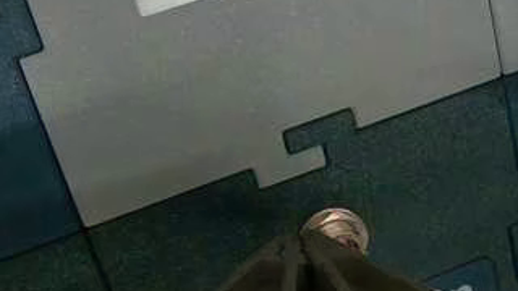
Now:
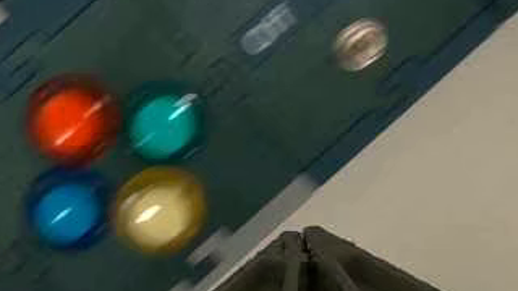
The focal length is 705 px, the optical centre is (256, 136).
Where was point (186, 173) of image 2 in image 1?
out of view
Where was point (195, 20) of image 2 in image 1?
out of view
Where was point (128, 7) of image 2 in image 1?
[67, 282]
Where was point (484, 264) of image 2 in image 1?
out of view
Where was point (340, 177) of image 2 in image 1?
out of view
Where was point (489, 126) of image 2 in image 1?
out of view
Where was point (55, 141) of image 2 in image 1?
out of view
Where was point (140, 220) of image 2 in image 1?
out of view
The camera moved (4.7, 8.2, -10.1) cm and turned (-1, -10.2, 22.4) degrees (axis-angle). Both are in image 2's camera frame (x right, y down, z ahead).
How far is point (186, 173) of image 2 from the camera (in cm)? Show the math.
In image 1: out of view, so can't triangulate
Depth ~ 26.4 cm
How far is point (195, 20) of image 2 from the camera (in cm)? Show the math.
In image 1: out of view, so can't triangulate
Depth ~ 25.6 cm
